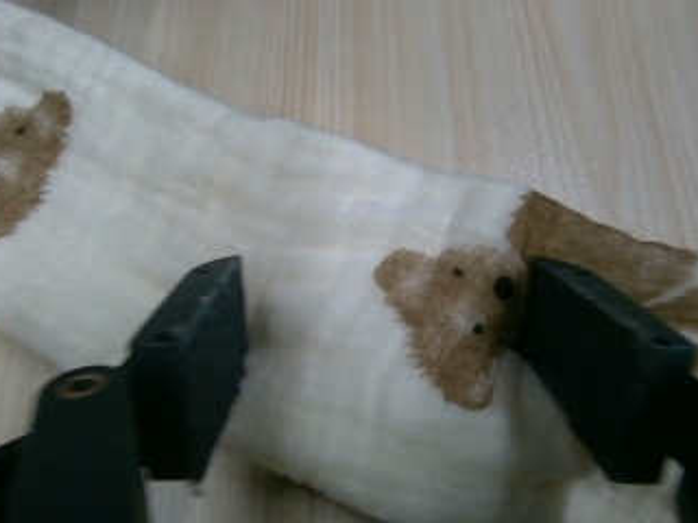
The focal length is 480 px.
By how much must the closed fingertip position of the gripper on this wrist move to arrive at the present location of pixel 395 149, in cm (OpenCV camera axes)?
(0.4, -3.8, 1.6)

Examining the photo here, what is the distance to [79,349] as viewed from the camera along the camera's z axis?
0.301 ft

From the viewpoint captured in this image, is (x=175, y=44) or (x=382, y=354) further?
(x=175, y=44)

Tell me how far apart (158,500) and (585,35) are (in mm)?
167

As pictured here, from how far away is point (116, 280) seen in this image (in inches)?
3.82

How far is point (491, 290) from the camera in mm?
90

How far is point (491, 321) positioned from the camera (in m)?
0.09

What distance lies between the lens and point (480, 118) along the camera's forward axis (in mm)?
133

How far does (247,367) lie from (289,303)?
1.4cm

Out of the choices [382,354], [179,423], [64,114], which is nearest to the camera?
[179,423]

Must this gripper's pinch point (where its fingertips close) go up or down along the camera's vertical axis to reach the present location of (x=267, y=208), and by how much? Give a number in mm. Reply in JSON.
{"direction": "up", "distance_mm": 19}

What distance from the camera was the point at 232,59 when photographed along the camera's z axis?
0.14 metres

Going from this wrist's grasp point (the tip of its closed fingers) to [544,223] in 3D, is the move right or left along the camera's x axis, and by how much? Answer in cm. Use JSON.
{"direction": "right", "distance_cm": 3.0}

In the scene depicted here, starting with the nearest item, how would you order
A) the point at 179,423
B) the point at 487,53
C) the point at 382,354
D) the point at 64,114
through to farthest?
the point at 179,423
the point at 382,354
the point at 64,114
the point at 487,53

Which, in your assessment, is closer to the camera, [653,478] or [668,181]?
[653,478]

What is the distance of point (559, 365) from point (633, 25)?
124mm

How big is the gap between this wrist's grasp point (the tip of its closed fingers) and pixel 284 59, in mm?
79

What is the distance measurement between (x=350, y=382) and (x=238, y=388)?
0.02 meters

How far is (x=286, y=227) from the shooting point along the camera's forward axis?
97 millimetres

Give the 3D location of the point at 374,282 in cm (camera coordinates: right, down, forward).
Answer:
(0.5, 0.4, 9.2)

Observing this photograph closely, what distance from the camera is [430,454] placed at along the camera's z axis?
0.08 m

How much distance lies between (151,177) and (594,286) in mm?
91

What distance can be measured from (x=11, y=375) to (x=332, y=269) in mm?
79

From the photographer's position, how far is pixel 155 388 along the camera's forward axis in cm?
6.2

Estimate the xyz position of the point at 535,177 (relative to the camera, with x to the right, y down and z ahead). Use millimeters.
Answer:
(50, -22, 126)

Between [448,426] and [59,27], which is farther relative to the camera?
[59,27]

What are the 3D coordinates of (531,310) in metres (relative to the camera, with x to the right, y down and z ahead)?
(0.034, 0.009, 0.088)
